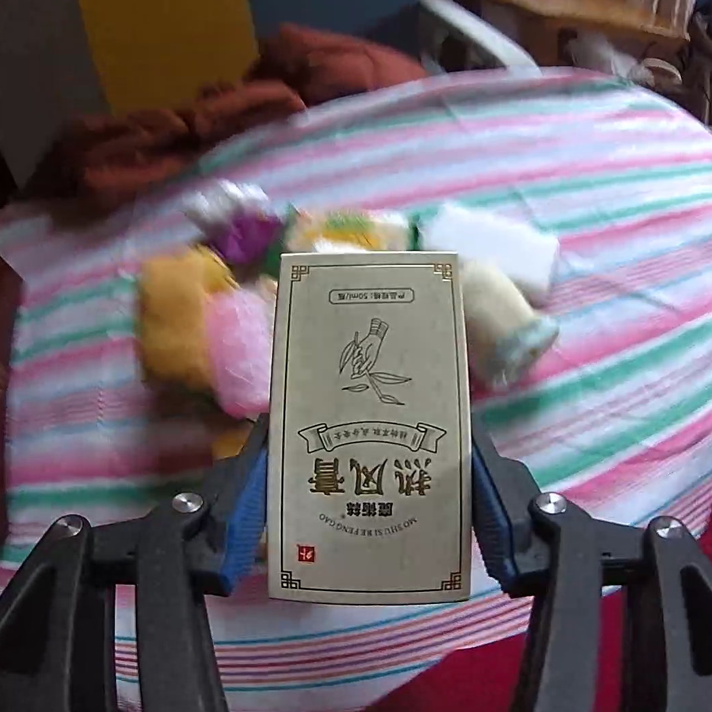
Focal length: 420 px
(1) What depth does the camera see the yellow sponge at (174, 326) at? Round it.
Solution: I'd say 20cm.
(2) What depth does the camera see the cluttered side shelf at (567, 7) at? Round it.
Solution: I'd say 67cm.
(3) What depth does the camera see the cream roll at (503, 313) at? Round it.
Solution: I'd say 22cm.
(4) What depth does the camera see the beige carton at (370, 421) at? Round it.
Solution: I'd say 10cm.
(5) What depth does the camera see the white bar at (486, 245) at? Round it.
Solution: I'd say 30cm.
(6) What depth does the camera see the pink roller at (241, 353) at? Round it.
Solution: I'd say 22cm.
